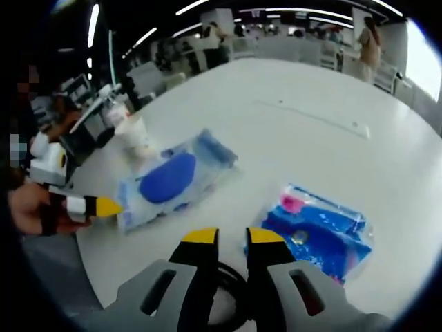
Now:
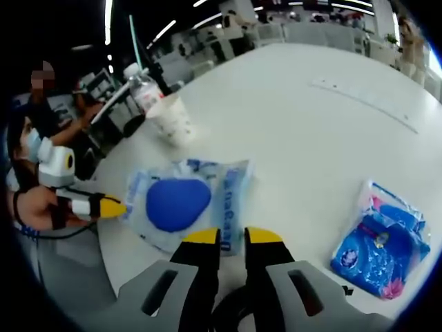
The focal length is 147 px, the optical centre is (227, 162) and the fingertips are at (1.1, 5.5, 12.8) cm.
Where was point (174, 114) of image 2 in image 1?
[136, 132]
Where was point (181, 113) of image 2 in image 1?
[142, 131]
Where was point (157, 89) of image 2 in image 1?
[124, 108]
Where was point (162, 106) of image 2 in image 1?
[128, 123]
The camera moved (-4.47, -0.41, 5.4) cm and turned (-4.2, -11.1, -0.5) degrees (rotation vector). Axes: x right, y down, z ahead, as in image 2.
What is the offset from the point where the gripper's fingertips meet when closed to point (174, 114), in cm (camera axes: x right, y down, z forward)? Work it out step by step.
In image 1: (136, 132)
Lens distortion: too large to triangulate
Estimated depth: about 20.4 cm
Right of the camera: about -8.0 cm
Down from the camera: about -7.3 cm
Offset = (right, down, depth) - fingertips = (-8.0, -7.3, 20.4) - (1.1, 5.5, 12.8) = (-9.1, -12.8, 7.6) cm
Between the fingers? no
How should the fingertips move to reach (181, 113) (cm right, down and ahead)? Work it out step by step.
In image 1: (142, 131)
Lens distortion: too large to triangulate
Estimated depth: about 21.5 cm
Right of the camera: about -7.2 cm
Down from the camera: about -7.9 cm
Offset = (right, down, depth) - fingertips = (-7.2, -7.9, 21.5) - (1.1, 5.5, 12.8) = (-8.3, -13.4, 8.7) cm
Between the fingers? no
